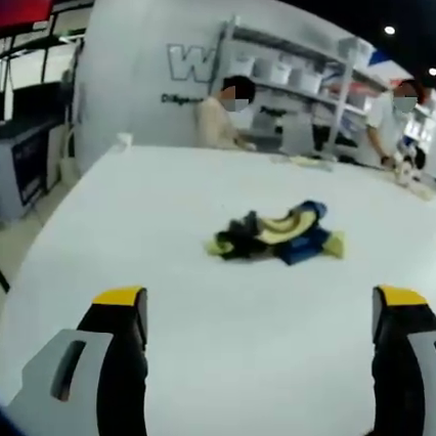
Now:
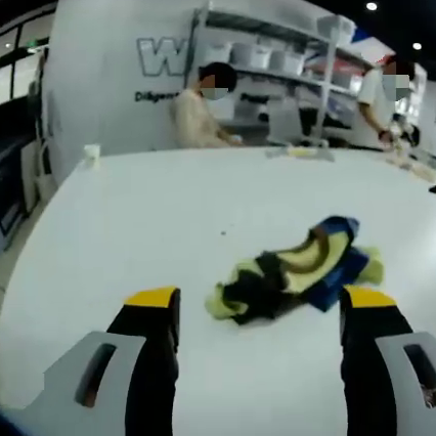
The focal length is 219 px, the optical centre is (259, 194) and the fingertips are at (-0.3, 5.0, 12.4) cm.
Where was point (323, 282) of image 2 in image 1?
[290, 243]
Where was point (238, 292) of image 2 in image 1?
[228, 235]
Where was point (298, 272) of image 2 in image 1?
[272, 231]
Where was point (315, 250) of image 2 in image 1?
[289, 221]
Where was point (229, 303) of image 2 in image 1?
[220, 244]
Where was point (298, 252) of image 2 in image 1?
[277, 221]
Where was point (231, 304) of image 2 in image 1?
[222, 245]
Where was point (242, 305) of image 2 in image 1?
[229, 245]
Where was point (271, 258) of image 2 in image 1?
[252, 215]
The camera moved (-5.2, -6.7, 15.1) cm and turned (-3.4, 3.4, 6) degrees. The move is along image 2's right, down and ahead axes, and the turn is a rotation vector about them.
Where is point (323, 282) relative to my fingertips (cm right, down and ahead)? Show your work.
Same point in image 1: (290, 243)
Lens distortion: too large to triangulate
Depth by eye: about 30.7 cm
Right of the camera: about 9.9 cm
Down from the camera: about 13.7 cm
Offset = (right, down, depth) - fingertips = (9.9, 13.7, 30.7) - (-0.3, 5.0, 12.4) = (10.2, 8.7, 18.3) cm
Between the fingers? no
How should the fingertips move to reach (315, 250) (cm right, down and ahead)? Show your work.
Same point in image 1: (289, 221)
Lens distortion: small
Without the rotation = (289, 221) rotated by (3.4, -3.4, -6) degrees = (278, 205)
Shift in y = 205 - 250 = -45 px
Pixels from centre = 205 - 194 = 11 px
Depth = (focal length * move down - pixels from centre * move ahead) / shift = (219 * (-6.7) - 11 * 15.1) / (-45) = (-1467.3 - 166.1) / (-45) = -1633.4 / (-45) = 36.3 cm
Right of the camera: about 9.7 cm
Down from the camera: about 9.8 cm
Offset = (right, down, depth) - fingertips = (9.7, 9.8, 36.3) - (-0.3, 5.0, 12.4) = (10.0, 4.8, 23.9) cm
Between the fingers? no
